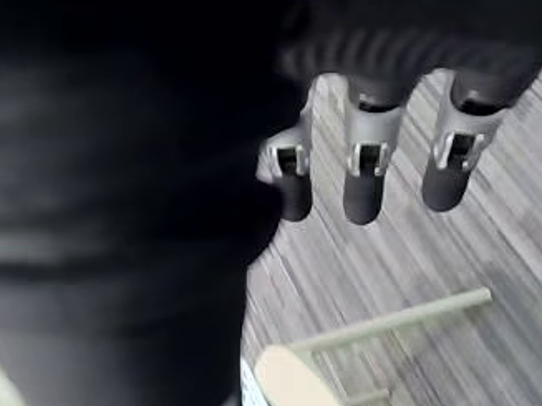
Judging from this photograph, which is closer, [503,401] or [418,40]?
[418,40]

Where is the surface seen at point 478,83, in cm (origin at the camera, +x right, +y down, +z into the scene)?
(4.6, -2.7, 11.3)

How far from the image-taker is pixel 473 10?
2.65 inches

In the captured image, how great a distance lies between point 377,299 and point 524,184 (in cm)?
51.3

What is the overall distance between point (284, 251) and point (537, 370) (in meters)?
0.979

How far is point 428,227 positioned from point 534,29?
0.970 m

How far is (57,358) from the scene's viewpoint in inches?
2.29

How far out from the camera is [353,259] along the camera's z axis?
50.00 inches

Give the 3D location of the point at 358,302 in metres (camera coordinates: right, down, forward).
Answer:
(0.228, 0.259, 1.281)

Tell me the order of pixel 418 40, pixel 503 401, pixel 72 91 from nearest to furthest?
pixel 72 91 < pixel 418 40 < pixel 503 401

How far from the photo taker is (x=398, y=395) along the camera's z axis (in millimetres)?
1165

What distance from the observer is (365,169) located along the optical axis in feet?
0.540

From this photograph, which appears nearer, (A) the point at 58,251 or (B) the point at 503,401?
(A) the point at 58,251

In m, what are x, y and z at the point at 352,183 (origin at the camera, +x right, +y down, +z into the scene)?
(0.028, -0.007, 0.175)

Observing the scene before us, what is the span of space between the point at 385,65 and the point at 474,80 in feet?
0.177

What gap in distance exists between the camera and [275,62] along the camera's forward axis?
0.186ft

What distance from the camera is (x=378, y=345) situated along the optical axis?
121.9cm

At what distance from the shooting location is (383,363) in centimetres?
120.4

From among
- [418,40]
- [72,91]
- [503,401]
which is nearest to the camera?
[72,91]

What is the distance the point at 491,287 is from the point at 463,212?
14.7 centimetres

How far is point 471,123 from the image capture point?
137 mm

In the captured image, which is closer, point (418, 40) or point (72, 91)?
point (72, 91)

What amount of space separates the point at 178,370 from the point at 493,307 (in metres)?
0.913
